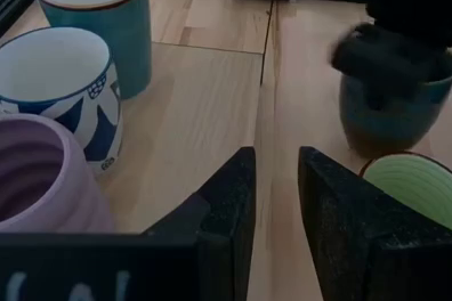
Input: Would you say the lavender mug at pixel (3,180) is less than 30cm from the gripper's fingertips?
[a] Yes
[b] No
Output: [a] Yes
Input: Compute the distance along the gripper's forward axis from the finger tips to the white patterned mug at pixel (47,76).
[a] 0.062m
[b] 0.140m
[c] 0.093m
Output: [b] 0.140m
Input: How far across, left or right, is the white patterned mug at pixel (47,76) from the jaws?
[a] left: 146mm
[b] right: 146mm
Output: [a] left: 146mm
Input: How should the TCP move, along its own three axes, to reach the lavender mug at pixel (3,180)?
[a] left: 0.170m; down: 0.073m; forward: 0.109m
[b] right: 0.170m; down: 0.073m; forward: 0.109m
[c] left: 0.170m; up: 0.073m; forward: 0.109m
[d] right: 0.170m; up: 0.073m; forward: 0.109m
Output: [a] left: 0.170m; down: 0.073m; forward: 0.109m
